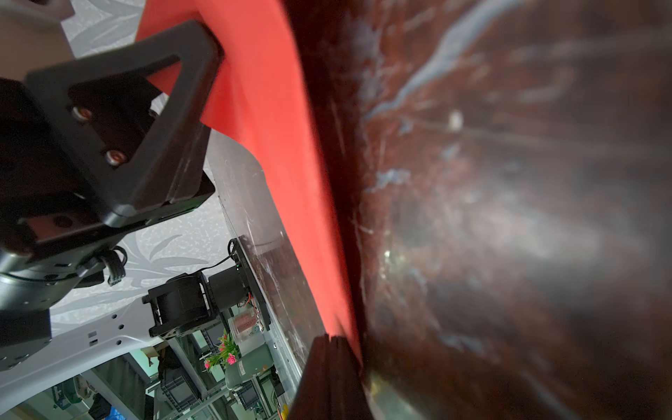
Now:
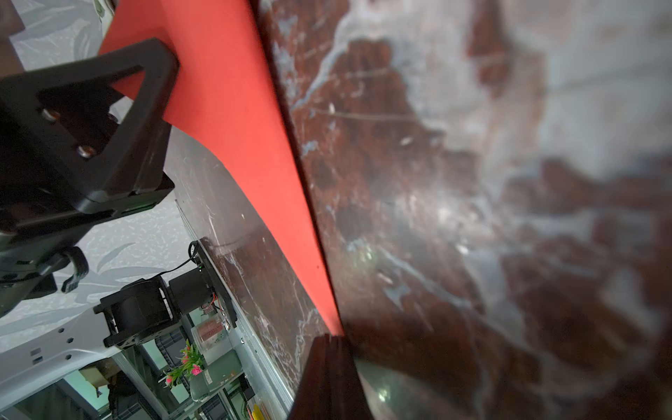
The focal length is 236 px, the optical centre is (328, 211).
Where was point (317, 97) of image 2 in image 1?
[420, 100]
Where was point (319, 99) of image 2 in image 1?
[423, 104]
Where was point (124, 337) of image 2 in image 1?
[167, 329]
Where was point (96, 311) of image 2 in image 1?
[144, 301]
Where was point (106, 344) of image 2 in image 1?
[151, 334]
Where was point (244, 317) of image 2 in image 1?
[278, 325]
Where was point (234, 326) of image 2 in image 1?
[267, 328]
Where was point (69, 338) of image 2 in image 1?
[120, 325]
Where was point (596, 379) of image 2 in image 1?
out of view
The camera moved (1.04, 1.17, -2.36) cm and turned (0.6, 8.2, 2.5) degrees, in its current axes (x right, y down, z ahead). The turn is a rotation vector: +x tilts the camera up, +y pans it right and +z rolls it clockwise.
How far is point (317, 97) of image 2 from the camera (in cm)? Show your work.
Same point in image 1: (420, 100)
Lens distortion: small, but non-square pixels can throw off triangulation
Depth by eye ≈ 5.8 cm
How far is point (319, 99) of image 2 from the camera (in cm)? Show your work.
Same point in image 1: (423, 104)
Lens distortion: small, but non-square pixels can throw off triangulation
Depth by eye ≈ 5.8 cm
